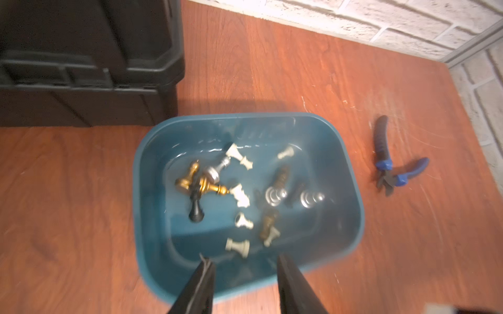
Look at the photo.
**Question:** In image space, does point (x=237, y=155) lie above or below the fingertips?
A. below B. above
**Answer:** B. above

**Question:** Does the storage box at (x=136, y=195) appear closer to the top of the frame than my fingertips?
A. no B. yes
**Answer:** B. yes

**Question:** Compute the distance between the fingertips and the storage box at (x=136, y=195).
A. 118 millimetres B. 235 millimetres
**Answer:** A. 118 millimetres

